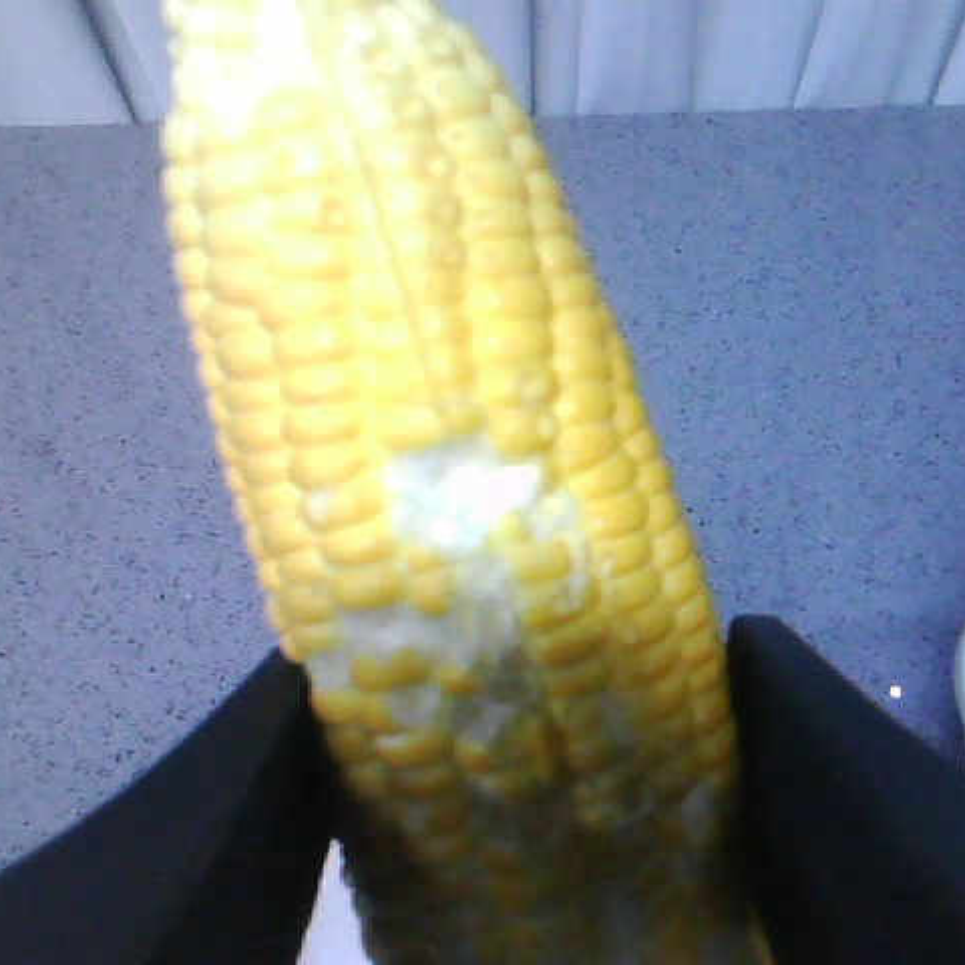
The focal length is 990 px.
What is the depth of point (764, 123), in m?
0.586
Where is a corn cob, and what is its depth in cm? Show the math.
Location: (447, 477)
Edges: (249, 546), (648, 426)
Size in pixels = sqrt((648 - 249)**2 + (546 - 426)**2) = 417 px
True size ~ 4.1 cm
Depth = focal length * true size / size in pixels = 990 * 4.1 / 417 = 9.7 cm
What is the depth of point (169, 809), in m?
0.078
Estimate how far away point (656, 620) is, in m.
0.096
